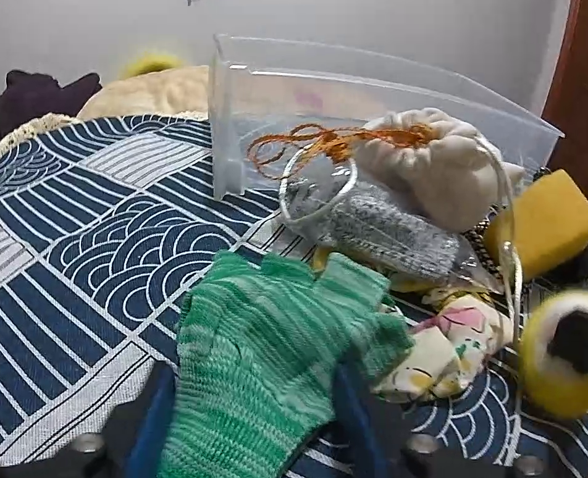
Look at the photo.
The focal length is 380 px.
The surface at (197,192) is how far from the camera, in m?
It's roughly 0.213 m from the lens.
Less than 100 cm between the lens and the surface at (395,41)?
No
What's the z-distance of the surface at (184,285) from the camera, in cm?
Roughly 15.5 cm from the viewpoint.
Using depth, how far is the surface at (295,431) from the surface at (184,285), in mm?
They're about 81 mm apart.
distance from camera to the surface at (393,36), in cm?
About 152.6 cm.
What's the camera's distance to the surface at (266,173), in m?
I'd say 0.207 m.
